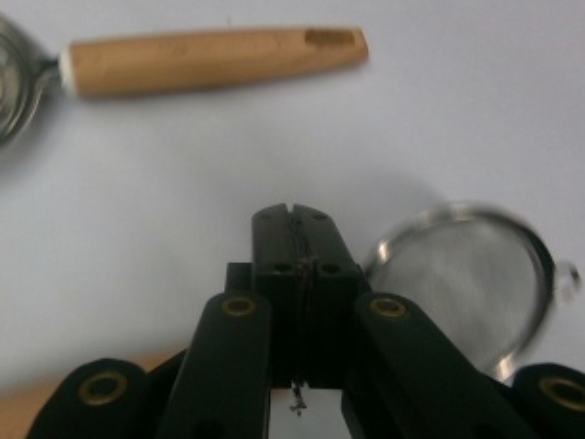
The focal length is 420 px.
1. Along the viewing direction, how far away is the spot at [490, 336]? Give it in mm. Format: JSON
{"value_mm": 170}
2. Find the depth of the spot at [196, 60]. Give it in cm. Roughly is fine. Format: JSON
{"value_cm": 15}
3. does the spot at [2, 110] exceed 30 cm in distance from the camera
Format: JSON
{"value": false}
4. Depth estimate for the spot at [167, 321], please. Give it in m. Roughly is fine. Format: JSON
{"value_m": 0.14}
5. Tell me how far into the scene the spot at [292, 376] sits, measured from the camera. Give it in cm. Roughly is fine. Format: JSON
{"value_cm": 8}
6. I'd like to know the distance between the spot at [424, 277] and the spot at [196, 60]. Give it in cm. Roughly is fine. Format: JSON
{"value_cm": 12}
